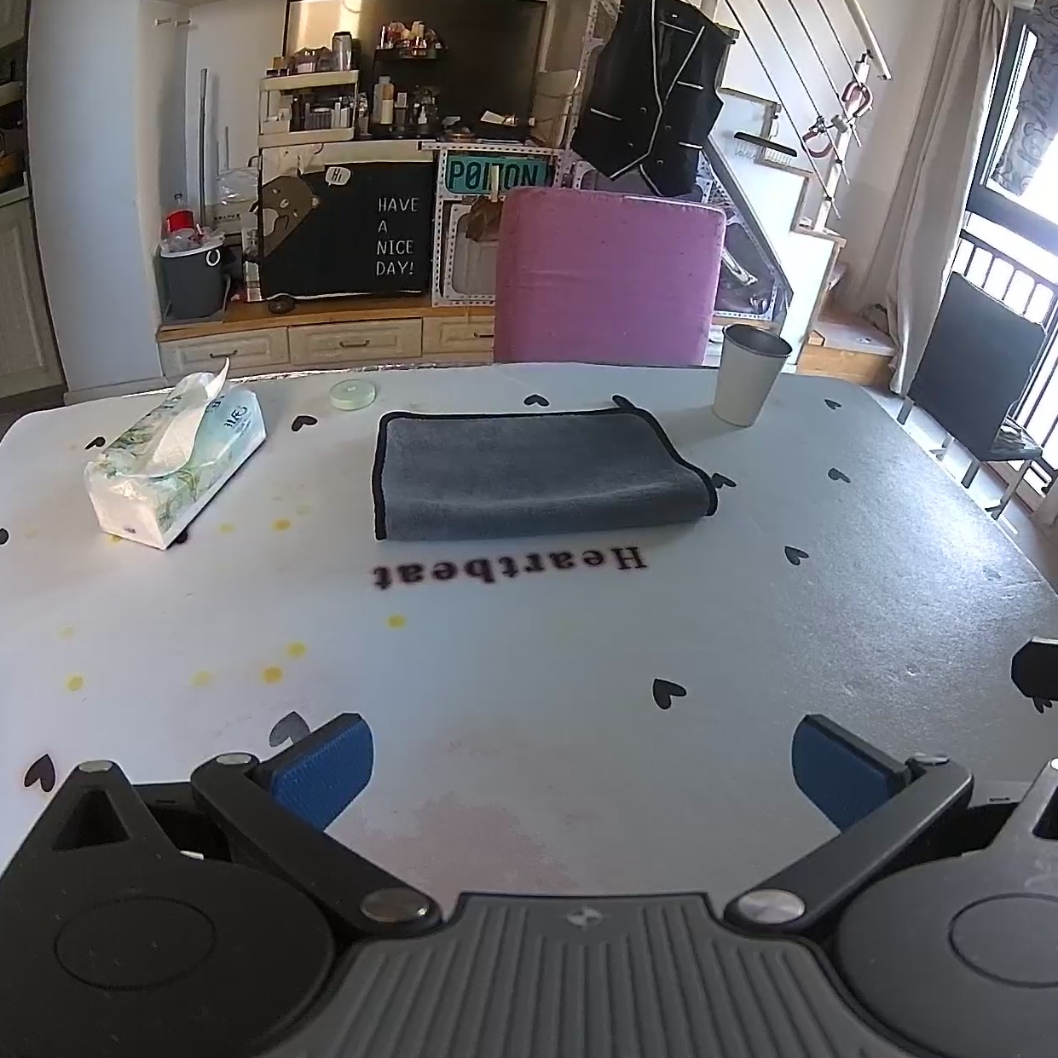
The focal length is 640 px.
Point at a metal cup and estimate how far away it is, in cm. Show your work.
Pixel: (747, 377)
Edges: (719, 362), (771, 389)
Apparent size = √((771 - 719)² + (389 - 362)²) = 59 px
True size ≈ 6.5 cm
Depth = focal length × true size / apparent size = 640 × 6.5 / 59 = 70.5 cm
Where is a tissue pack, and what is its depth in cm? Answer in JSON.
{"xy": [176, 462], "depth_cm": 44.7}
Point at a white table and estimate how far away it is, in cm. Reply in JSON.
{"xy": [551, 658], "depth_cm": 43.9}
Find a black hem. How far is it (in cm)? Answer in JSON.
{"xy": [377, 481], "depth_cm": 51.6}
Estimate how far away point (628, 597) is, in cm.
49.4
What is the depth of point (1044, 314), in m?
2.052
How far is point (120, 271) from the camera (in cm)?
153.9
